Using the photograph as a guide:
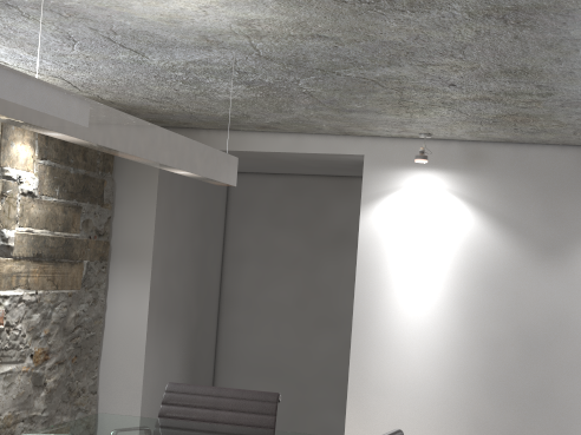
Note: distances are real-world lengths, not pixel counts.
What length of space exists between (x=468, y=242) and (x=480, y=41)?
2.65 meters

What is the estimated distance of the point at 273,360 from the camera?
7.74m

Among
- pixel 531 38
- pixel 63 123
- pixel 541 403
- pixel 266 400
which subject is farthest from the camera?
pixel 541 403

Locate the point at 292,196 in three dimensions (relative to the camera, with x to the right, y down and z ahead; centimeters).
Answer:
(2, -16, 779)

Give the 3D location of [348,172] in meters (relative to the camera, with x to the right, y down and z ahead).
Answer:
(0.42, -0.32, 7.43)

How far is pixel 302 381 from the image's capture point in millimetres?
7678

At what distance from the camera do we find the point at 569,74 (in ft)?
13.1

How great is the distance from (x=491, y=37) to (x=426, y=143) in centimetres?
271

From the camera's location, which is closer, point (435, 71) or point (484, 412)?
point (435, 71)

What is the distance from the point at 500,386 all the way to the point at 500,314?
0.42 metres

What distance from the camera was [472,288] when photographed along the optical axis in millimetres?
6061

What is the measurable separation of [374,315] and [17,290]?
6.67 ft

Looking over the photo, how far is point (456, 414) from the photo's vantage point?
6038 mm

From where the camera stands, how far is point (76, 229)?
618 centimetres

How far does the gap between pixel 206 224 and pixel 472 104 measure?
3.08 m

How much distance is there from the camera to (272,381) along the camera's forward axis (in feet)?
25.4

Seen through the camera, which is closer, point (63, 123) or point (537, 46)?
point (63, 123)

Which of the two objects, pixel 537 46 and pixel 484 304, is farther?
pixel 484 304

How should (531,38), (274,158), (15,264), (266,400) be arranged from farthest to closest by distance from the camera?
(274,158)
(15,264)
(266,400)
(531,38)

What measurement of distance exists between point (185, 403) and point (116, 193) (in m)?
2.74

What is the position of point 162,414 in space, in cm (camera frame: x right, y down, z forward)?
(-50, 78, 417)

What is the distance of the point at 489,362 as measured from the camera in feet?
19.7

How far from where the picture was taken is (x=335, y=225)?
769 centimetres
